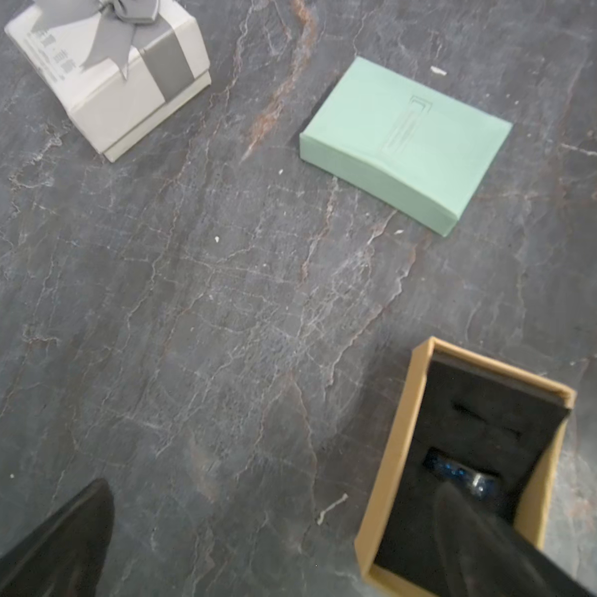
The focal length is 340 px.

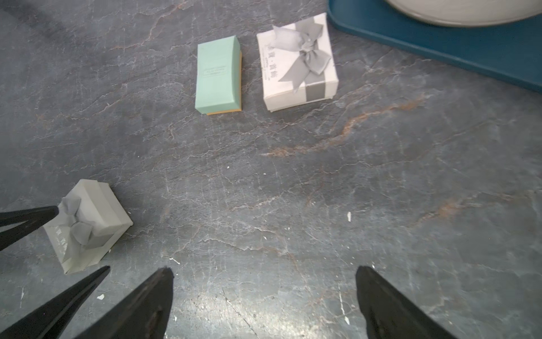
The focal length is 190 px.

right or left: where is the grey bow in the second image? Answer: left
